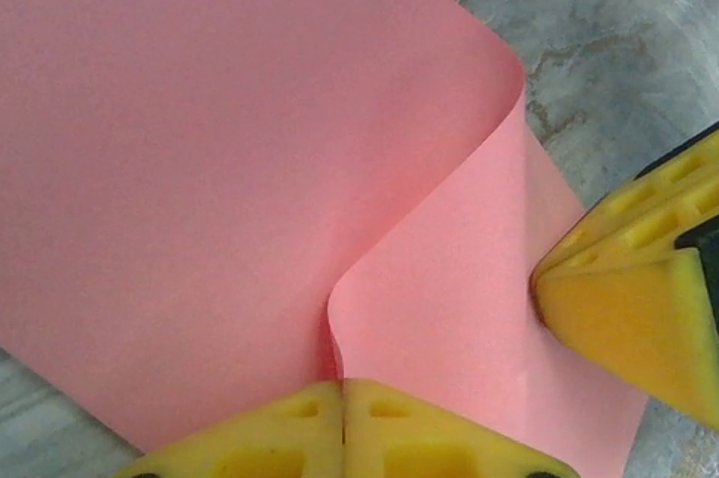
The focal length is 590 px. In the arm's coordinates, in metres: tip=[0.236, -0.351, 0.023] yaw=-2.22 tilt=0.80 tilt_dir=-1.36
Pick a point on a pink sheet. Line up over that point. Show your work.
Pink sheet: at (169, 102)
Spot straight below the gripper: (316, 405)
Error right in the picture ≈ -0.027 m
Error up in the picture ≈ 0.049 m
Picture right, in the arm's axes = (cos(yaw), sin(yaw)) = (cos(-2.22), sin(-2.22)) = (-0.605, -0.797)
Picture up, in the arm's axes = (-sin(yaw), cos(yaw)) = (0.797, -0.605)
Move = error right · picture right + error up · picture up = -0.027 · (-0.605, -0.797) + 0.049 · (0.797, -0.605) = (0.055, -0.008) m
Target = tip + move = (0.236, -0.351) + (0.055, -0.008) = (0.291, -0.359) m
Length of the move = √(0.055² + (-0.008)²) = 0.056 m
Already lined up (within 0.02 m)? 0.056 ≥ 0.02, so no
